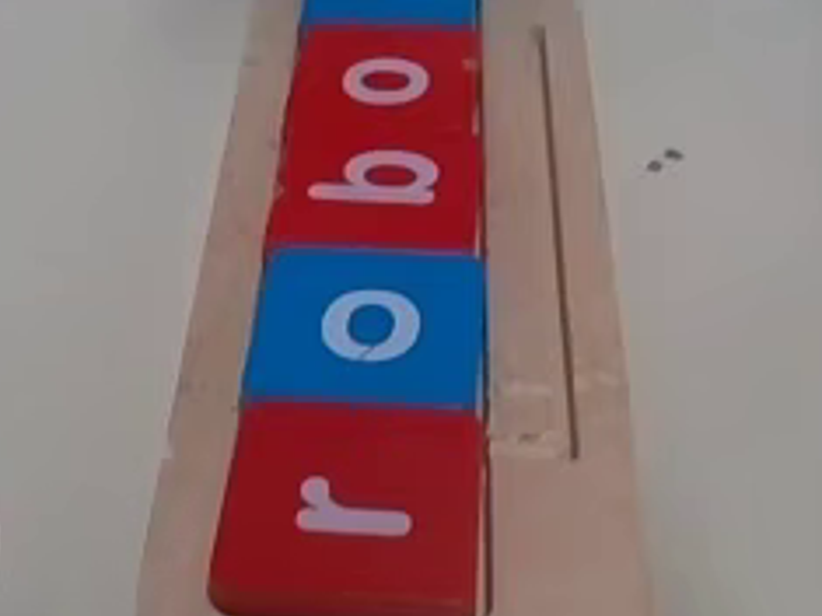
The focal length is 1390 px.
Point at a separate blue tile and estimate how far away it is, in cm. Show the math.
Location: (355, 323)
Opposite edges: (258, 323), (485, 332)
Size in pixels = √((485 - 258)² + (332 - 323)²) = 227 px
Real size ≈ 3.1 cm
Depth = focal length · real size / size in pixels = 1390 · 3.1 / 227 = 19.0 cm
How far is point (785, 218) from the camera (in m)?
0.222
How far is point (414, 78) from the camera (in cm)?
23.3
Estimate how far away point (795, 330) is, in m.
0.203
